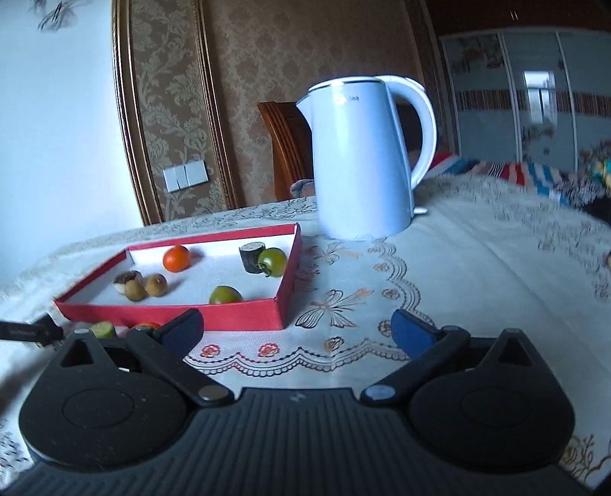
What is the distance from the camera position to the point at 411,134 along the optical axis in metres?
1.967

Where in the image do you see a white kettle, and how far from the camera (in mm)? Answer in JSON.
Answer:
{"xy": [363, 160], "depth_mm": 377}

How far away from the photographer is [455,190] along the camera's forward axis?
557 mm

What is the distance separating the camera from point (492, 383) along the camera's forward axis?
0.050 meters

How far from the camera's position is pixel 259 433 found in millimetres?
44

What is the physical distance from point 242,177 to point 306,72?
739 millimetres

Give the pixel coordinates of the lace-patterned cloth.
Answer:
(477, 267)

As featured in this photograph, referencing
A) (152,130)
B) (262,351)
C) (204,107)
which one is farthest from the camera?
(204,107)

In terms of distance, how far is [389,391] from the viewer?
0.056 m

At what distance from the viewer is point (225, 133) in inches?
46.32

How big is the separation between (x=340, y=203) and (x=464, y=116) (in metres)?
3.528

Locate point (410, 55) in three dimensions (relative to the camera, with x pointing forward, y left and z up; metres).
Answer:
(2.092, -1.065, 1.734)

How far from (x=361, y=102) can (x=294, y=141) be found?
39.09 inches

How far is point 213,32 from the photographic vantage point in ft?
3.378

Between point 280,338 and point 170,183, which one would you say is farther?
point 170,183

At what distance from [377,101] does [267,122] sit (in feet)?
3.260

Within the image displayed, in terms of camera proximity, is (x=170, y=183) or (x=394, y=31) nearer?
(x=170, y=183)

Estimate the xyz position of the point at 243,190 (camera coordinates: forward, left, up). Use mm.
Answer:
(1293, 245, 236)

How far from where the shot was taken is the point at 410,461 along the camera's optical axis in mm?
35
